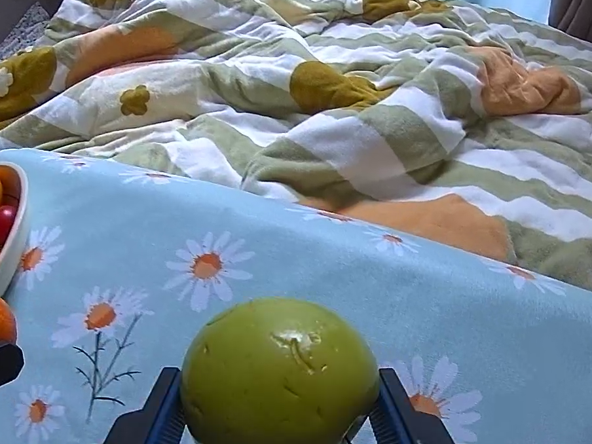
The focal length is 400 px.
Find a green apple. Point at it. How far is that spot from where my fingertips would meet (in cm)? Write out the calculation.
Where the fingertips would meet: pixel (278, 388), depth ≈ 12.9 cm
Green apple: pixel (279, 380), depth ≈ 9.0 cm
Ahead = object depth − fingertip depth = 9.0 − 12.9 = -3.9 cm
Right of the fingertips ≈ 0.0 cm
Down from the fingertips ≈ -1.3 cm
Distance = √(ahead² + right² + down²) = √((-3.9)² + 0.0² + (-1.3)²) = 4.1 cm
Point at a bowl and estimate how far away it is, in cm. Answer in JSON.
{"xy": [14, 179], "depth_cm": 29.4}
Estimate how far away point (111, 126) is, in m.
0.681
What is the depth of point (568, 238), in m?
0.359
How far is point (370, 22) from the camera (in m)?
0.792
